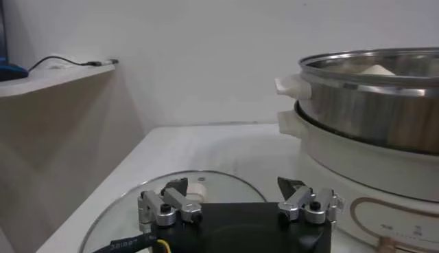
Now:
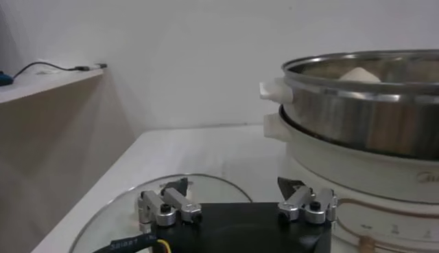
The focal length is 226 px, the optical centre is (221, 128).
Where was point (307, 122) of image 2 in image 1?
[326, 118]
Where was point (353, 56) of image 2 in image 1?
[372, 53]
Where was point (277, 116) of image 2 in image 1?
[293, 113]
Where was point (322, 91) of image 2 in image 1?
[342, 86]
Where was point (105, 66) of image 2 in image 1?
[117, 62]
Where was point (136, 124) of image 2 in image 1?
[145, 121]
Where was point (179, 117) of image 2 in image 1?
[189, 115]
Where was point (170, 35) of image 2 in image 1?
[182, 31]
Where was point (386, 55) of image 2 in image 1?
[405, 52]
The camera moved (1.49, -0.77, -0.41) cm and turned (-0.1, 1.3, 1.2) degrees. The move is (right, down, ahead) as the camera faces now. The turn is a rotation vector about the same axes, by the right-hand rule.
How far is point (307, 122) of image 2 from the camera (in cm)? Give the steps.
In image 1: (326, 118)
Lens distortion: small
Corrected for the turn = (326, 118) rotated by (0.1, -1.3, -1.2) degrees = (320, 116)
Shift in x = 320 - 307 = 13 px
Pixels from centre = 320 - 221 = 99 px
Depth = (focal length * move right - pixels from centre * move ahead) / shift = (226 * 1.49 - 99 * (-0.41)) / 13 = (336.74 - (-40.59)) / 13 = 377.33 / 13 = 29.0 cm
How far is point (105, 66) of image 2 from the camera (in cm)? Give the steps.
In image 1: (117, 62)
Lens distortion: small
Corrected for the turn = (117, 62) rotated by (0.1, -1.3, -1.2) degrees = (109, 63)
Shift in x = 109 - 105 = 4 px, too small to triangulate
Estimated depth ~ 67.8 cm
